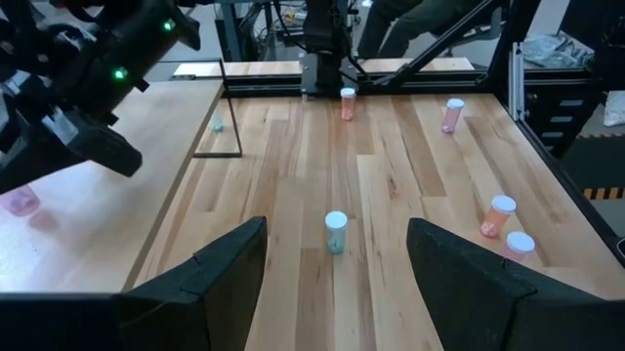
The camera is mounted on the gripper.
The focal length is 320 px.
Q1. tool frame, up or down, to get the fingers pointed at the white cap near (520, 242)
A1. Down.

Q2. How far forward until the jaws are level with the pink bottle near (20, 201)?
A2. 16.3 centimetres.

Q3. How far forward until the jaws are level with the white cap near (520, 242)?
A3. 20.6 centimetres.

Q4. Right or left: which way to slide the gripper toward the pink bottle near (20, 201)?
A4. Left.

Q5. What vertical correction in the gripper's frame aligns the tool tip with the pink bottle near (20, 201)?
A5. 6.1 centimetres down.

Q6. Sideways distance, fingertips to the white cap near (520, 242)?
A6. 21.5 centimetres to the right.

